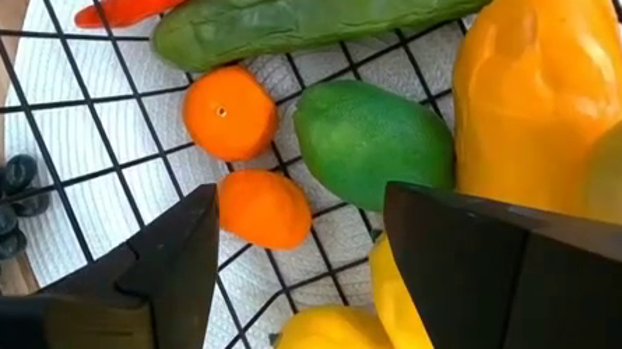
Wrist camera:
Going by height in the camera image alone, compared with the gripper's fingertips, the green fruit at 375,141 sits higher.
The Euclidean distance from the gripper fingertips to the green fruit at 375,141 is 6.8cm.
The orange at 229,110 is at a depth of 19.3cm.
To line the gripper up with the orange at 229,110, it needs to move 2.4cm left.
